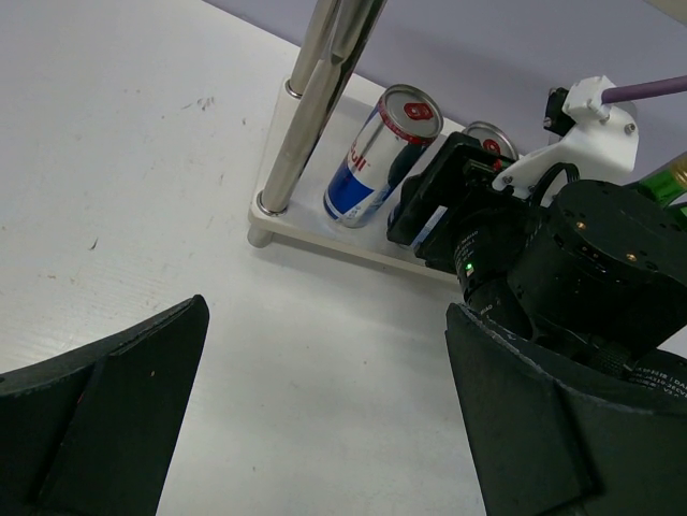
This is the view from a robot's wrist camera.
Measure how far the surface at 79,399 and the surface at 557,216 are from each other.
Approx. 184 mm.
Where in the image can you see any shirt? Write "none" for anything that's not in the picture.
none
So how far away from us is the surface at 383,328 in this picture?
Approx. 447 mm.
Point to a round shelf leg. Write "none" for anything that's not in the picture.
317,96
